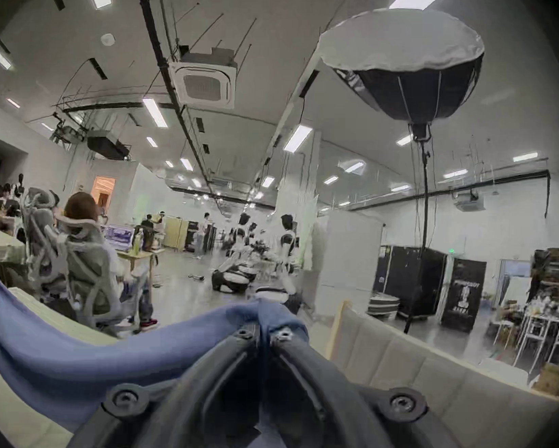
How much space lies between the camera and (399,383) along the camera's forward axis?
0.383 metres

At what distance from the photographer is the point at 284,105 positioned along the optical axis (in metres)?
4.671

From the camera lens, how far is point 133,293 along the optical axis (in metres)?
1.057

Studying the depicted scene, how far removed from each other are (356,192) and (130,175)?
8.164 meters

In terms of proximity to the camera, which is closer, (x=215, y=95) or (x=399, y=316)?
(x=215, y=95)

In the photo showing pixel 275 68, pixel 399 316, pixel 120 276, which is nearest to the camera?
pixel 120 276

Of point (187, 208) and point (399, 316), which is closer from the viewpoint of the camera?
point (399, 316)

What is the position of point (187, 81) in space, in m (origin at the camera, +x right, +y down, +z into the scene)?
(-1.349, -2.212, 2.224)

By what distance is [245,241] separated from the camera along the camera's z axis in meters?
3.455

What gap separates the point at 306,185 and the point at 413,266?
12.829 feet

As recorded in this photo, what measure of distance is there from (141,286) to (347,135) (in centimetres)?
655.8

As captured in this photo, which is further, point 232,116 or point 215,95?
point 232,116

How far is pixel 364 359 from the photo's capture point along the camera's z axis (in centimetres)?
57.0

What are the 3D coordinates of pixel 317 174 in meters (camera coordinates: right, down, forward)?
(1.339, -1.741, 6.602)

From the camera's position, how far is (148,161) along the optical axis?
6.053m

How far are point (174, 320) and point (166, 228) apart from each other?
5578 mm

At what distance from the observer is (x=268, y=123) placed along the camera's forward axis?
5673 millimetres

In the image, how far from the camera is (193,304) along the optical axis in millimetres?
2377

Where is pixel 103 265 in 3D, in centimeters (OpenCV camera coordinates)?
(-88.3, 19.0, 68.4)

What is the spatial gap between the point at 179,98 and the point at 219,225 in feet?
16.743

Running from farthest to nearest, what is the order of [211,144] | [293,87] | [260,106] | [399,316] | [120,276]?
[211,144] → [260,106] → [293,87] → [399,316] → [120,276]

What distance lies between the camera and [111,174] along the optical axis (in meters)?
4.861

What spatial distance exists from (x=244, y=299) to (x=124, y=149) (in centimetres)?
649.5
